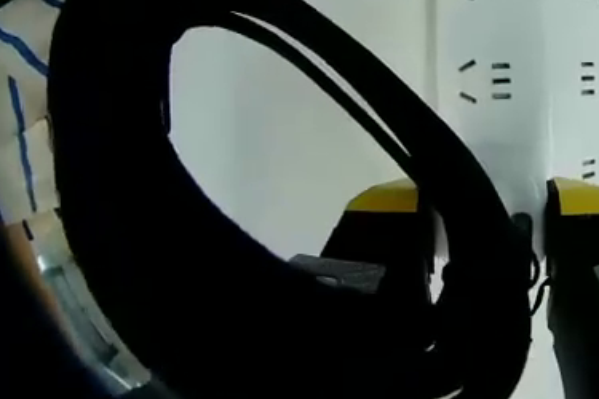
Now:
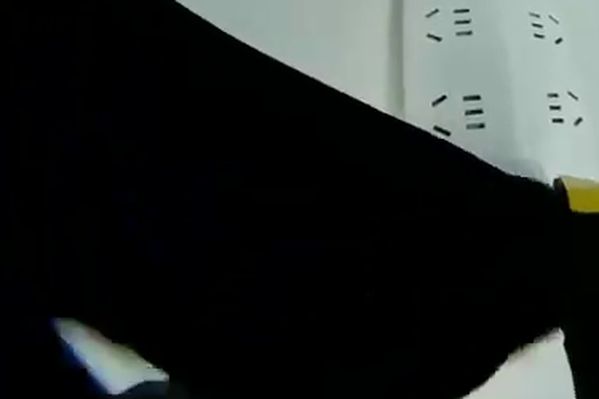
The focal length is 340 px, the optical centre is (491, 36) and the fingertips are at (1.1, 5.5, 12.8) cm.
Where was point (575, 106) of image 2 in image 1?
out of view
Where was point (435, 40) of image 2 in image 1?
out of view
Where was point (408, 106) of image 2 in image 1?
[438, 67]
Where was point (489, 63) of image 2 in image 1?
[522, 27]
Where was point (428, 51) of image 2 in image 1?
[460, 11]
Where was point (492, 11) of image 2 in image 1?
out of view
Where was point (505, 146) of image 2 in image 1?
[528, 121]
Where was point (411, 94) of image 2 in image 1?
[440, 56]
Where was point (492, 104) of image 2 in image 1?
[521, 74]
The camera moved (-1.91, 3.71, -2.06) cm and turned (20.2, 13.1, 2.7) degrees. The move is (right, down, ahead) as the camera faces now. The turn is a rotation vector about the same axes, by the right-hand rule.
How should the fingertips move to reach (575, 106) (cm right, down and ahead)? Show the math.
Same point in image 1: out of view, so can't triangulate
Depth: about 16.3 cm
Right of the camera: about 4.2 cm
Down from the camera: about 3.5 cm
Offset = (right, down, depth) - fingertips = (4.2, 3.5, 16.3) - (1.1, 5.5, 12.8) = (3.1, -2.0, 3.5) cm
If I closed now, would that point be between the fingertips? no
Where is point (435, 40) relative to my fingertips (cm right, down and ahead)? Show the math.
Same point in image 1: out of view, so can't triangulate
Depth: about 16.9 cm
Right of the camera = (x - centre x) * depth / focal length = (435 - 491) * 16.9 / 340 = -2.8 cm
Down from the camera = (y - centre y) * depth / focal length = (40 - 36) * 16.9 / 340 = 0.2 cm
Offset = (right, down, depth) - fingertips = (-2.8, 0.2, 16.9) - (1.1, 5.5, 12.8) = (-3.9, -5.3, 4.1) cm
If I closed now, would that point be between the fingertips? no
